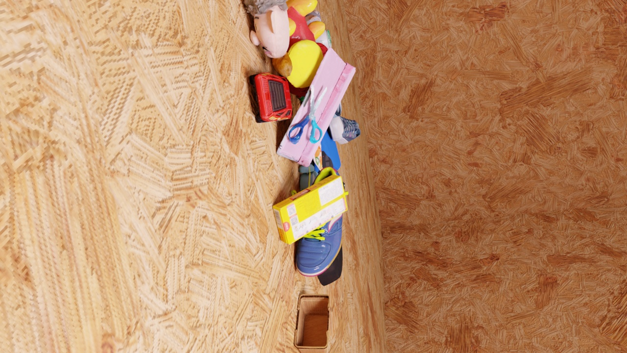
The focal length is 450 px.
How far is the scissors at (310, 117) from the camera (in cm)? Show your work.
Edges: (323, 88), (319, 141)
True size parallel to the image plane: about 10.2 cm
Size in pixels = sqrt((323 - 319)^2 + (141 - 88)^2) = 53 px
Depth = focal length * true size / size in pixels = 450 * 10.2 / 53 = 86.6 cm
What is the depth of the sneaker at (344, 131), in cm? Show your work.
Edges: (329, 129), (360, 129)
True size parallel to the image plane: about 8.8 cm
Size in pixels = 360 - 329 = 31 px
Depth = focal length * true size / size in pixels = 450 * 8.8 / 31 = 127.7 cm
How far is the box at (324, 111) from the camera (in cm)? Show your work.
Edges: (342, 59), (291, 160)
True size parallel to the image plane: about 23.4 cm
Size in pixels = sqrt((342 - 291)^2 + (160 - 59)^2) = 113 px
Depth = focal length * true size / size in pixels = 450 * 23.4 / 113 = 93.2 cm
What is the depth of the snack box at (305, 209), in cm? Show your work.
Edges: (277, 230), (347, 192)
True size parallel to the image plane: about 14.7 cm
Size in pixels = sqrt((347 - 277)^2 + (230 - 192)^2) = 80 px
Depth = focal length * true size / size in pixels = 450 * 14.7 / 80 = 82.7 cm
